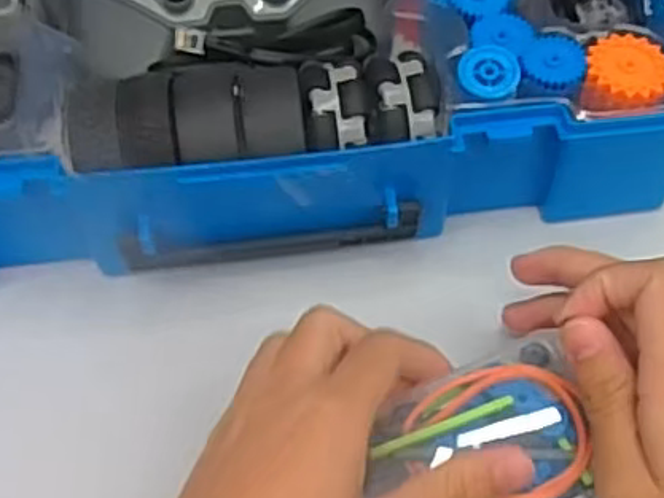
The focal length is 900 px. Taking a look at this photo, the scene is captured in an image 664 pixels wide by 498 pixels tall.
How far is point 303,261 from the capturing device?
38.8 centimetres

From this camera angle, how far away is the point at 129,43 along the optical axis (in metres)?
0.404

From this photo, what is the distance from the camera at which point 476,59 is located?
36.3cm

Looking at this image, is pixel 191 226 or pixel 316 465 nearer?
pixel 316 465

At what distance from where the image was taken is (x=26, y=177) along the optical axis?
1.127ft

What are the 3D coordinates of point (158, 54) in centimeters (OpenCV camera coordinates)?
(-7.5, -8.5, 40.5)

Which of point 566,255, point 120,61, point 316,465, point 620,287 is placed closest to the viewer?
point 316,465

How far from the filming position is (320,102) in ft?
1.171

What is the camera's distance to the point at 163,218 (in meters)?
0.354

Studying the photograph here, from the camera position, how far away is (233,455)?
263mm

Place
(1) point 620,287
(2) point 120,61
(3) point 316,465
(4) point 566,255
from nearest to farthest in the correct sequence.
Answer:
(3) point 316,465 → (1) point 620,287 → (4) point 566,255 → (2) point 120,61

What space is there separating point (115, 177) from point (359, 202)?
93 mm

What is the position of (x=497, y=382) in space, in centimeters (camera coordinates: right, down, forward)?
(6.1, 4.9, 32.7)

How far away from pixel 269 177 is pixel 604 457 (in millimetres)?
158

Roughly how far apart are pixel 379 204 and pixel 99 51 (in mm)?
143

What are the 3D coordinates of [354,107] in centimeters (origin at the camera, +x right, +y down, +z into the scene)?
(0.9, -5.6, 35.7)

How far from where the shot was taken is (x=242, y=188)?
34.9 cm

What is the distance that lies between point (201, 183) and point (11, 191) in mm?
69

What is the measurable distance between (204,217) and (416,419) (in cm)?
11.3

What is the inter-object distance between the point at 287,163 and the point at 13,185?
0.100m

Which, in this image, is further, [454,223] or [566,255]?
[454,223]

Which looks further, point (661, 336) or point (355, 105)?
point (355, 105)

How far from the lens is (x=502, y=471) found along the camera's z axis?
28.1 cm
